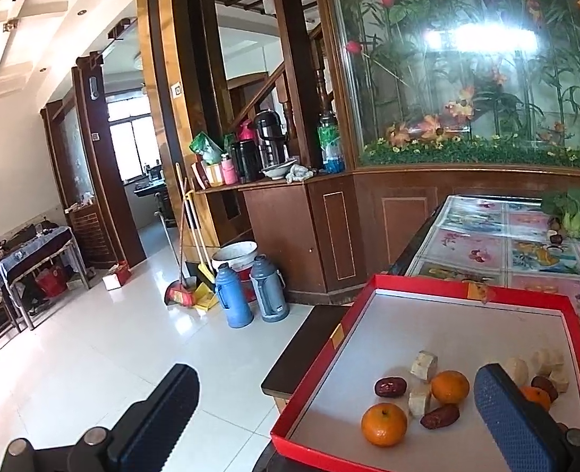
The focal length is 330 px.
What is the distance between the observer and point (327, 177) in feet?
4.995

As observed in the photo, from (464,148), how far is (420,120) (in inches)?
9.12

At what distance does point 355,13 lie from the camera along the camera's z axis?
4.260ft

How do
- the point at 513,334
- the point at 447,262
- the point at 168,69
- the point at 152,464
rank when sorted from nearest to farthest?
the point at 152,464
the point at 513,334
the point at 447,262
the point at 168,69

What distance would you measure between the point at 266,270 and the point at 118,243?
2.269 meters

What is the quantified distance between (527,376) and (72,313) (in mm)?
3205

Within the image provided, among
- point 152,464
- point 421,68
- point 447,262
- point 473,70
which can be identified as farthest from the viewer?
point 421,68

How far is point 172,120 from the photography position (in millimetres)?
1945

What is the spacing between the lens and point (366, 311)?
1.206 ft

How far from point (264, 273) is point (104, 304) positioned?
68.26 inches

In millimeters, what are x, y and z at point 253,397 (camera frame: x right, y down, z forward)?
(-167, 651, 1215)

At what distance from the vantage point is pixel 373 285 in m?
0.391

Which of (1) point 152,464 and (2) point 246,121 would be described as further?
(2) point 246,121

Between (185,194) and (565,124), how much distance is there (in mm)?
2096

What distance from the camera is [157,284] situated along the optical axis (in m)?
2.606

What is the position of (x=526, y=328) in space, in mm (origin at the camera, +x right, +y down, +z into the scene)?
(254, 95, 275)

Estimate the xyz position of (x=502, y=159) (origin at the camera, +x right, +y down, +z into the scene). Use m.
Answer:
(0.915, -0.368, 1.198)

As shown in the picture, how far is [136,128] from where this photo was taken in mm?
4547

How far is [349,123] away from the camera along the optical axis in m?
1.489

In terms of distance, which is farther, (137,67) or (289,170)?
(137,67)

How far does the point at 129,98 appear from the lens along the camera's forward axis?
14.211 ft

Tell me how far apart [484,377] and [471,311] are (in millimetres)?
284

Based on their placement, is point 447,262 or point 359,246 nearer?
point 447,262
